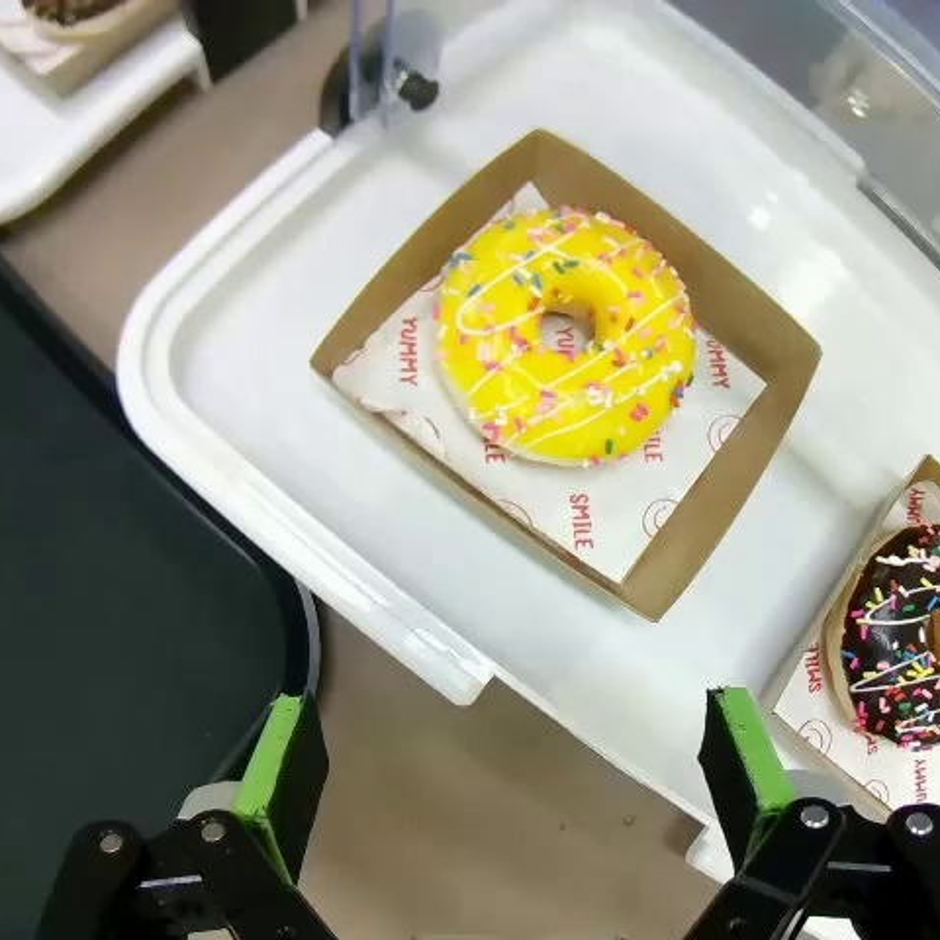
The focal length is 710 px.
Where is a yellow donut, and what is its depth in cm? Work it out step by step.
Location: (551, 406)
Opposite edges: (439, 336), (694, 336)
Apparent size = 694 - 439 = 255 px
Physical size ≈ 8.8 cm
Depth = focal length · physical size / apparent size = 710 · 8.8 / 255 = 24.5 cm
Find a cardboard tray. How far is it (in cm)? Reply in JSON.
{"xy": [735, 312], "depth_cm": 26.4}
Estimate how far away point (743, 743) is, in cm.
11.3
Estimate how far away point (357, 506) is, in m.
0.238
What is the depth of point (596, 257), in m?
0.234
